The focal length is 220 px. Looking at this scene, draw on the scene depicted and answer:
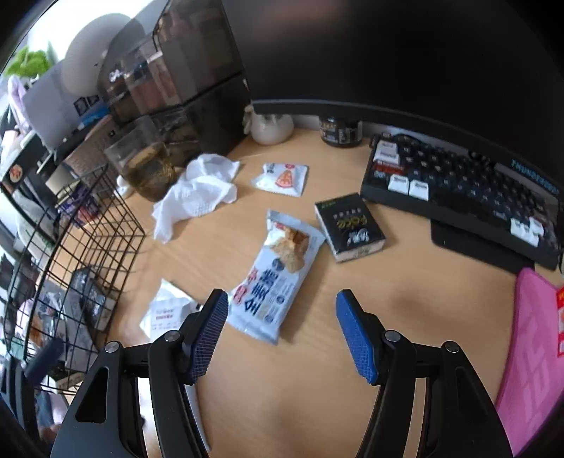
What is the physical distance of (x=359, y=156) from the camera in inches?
10.64

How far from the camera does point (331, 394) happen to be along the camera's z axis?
126 millimetres

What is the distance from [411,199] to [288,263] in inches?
5.54

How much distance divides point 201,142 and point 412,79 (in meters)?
0.28

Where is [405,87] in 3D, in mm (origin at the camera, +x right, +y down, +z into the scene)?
(87, -104, 105)

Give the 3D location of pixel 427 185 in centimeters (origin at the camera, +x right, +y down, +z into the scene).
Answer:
(15.5, -5.4, 18.7)

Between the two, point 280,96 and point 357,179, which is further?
point 357,179

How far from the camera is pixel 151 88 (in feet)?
0.70

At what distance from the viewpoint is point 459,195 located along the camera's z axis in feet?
0.56

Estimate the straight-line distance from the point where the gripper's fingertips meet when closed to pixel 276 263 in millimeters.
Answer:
40

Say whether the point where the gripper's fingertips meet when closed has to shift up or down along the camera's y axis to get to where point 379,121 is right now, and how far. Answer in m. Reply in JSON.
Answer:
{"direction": "up", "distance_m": 0.127}

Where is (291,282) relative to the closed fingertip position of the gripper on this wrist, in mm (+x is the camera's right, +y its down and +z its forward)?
(7, -2, 36)

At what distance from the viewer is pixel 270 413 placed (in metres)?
0.12

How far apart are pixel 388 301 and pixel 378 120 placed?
0.480 ft

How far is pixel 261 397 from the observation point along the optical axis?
0.440 feet

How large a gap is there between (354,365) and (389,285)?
2.89 inches

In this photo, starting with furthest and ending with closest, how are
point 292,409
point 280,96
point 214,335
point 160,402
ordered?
point 280,96 > point 292,409 > point 214,335 > point 160,402

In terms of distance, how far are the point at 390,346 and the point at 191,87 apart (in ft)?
1.07

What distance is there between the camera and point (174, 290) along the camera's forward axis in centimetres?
20.1

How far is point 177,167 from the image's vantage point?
12.74 inches

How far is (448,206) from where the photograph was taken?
0.17 metres

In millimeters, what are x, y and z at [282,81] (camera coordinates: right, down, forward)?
(1, -130, 148)

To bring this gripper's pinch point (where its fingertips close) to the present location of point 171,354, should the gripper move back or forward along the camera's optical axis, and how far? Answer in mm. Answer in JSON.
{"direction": "back", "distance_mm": 67}

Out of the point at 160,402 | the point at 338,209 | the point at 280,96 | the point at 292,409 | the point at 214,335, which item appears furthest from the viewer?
the point at 338,209

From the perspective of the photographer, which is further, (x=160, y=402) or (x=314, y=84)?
(x=314, y=84)

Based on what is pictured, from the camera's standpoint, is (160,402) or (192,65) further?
(192,65)

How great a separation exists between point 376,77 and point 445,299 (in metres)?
0.19
